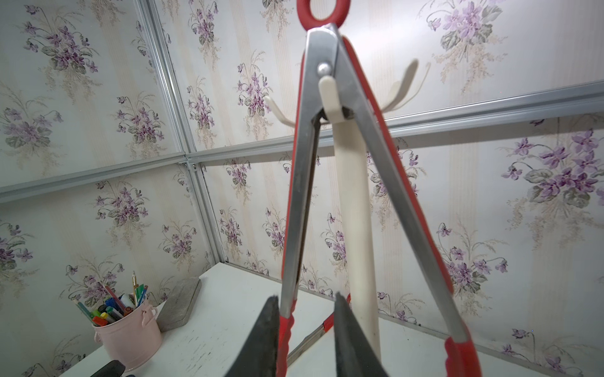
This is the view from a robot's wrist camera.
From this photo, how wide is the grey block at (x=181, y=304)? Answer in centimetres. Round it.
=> roughly 8 centimetres
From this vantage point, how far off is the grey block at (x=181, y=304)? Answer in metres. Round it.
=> Looks like 0.56 metres.
